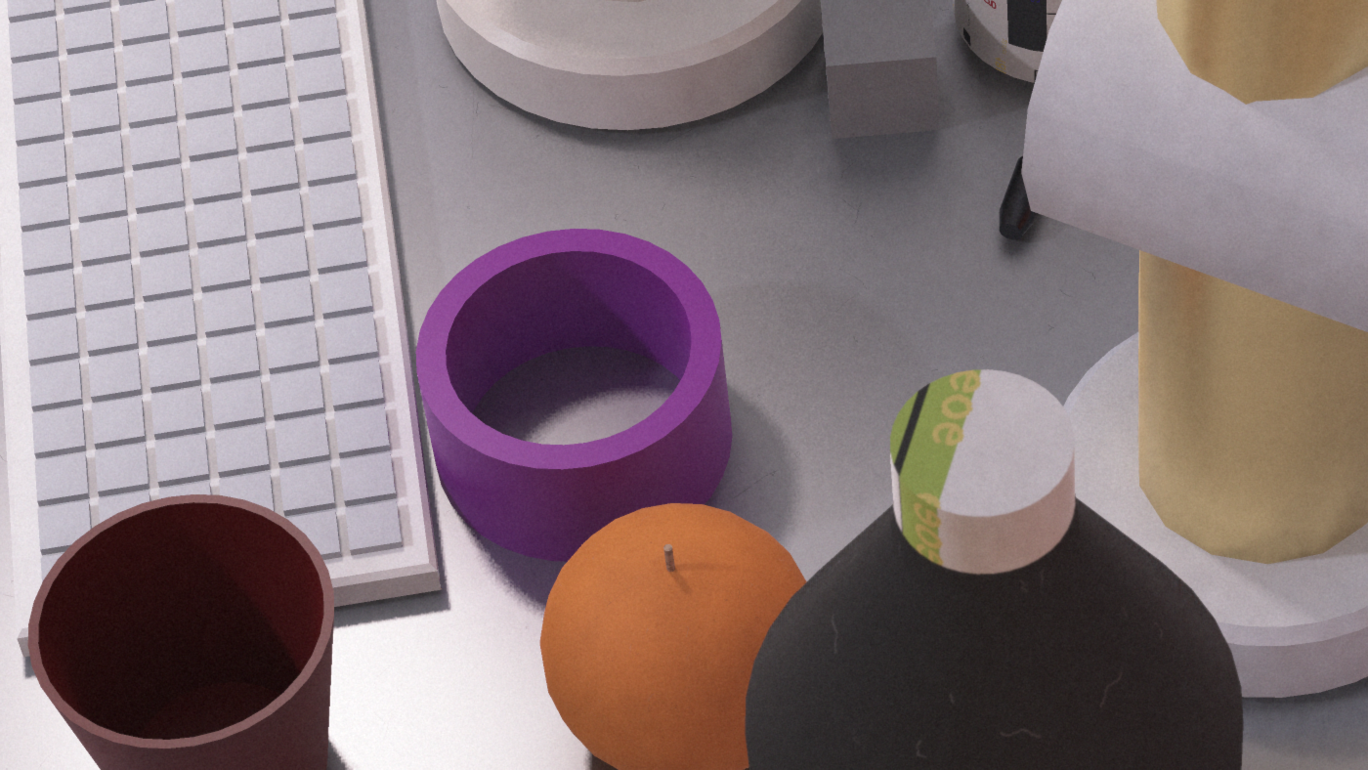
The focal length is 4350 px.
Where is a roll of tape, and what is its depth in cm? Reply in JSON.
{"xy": [553, 314], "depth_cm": 138.3}
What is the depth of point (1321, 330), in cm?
119.9
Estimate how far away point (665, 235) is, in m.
1.424
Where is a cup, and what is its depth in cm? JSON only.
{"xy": [190, 639], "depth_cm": 130.9}
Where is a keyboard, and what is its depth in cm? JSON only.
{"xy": [204, 281], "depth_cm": 140.5}
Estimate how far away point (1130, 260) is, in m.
1.402
